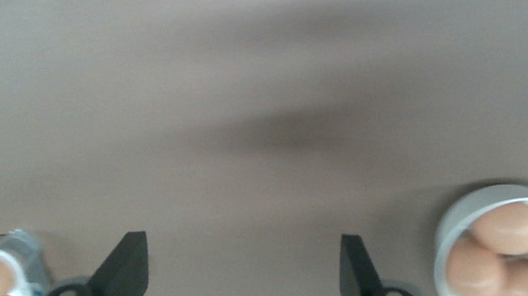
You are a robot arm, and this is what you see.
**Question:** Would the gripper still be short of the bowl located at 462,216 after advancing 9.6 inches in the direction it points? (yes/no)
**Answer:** no

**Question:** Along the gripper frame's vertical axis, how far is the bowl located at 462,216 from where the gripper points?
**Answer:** down: 1.6 inches

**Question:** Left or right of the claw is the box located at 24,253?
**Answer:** left

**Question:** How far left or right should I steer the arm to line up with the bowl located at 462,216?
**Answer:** right: 5.9 inches

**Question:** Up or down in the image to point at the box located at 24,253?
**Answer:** down

